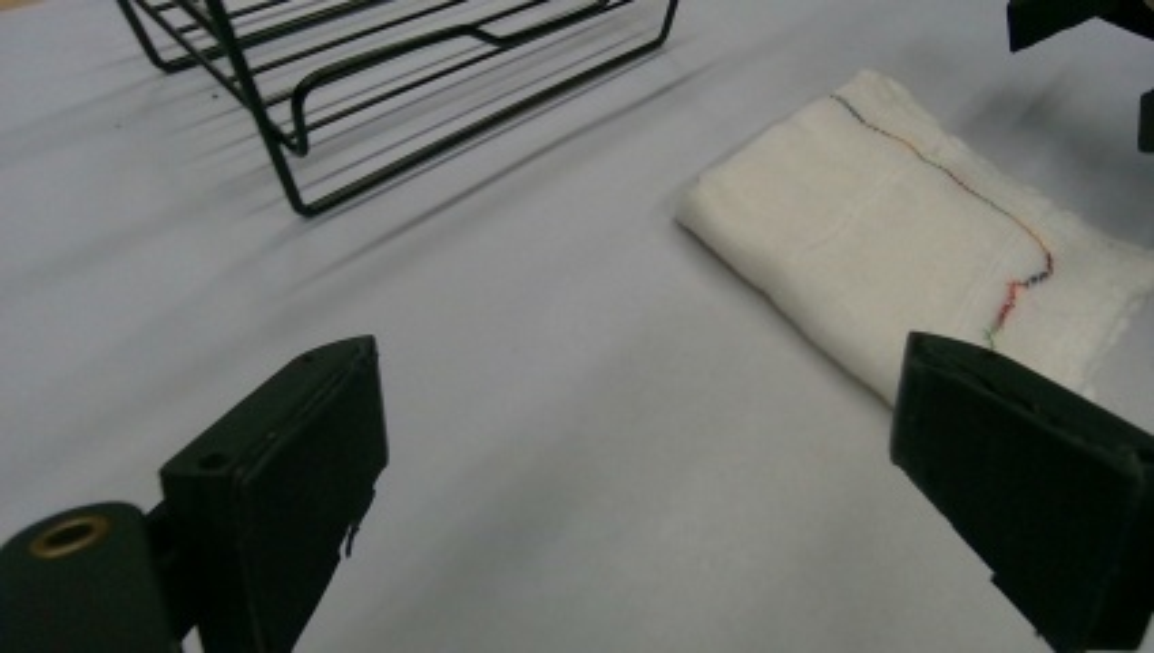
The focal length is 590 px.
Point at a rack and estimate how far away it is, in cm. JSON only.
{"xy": [374, 82], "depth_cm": 24.7}
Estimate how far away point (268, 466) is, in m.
0.06
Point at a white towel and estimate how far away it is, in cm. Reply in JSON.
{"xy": [864, 219], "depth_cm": 21.0}
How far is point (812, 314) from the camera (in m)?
0.19
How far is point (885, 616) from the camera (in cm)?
14.6
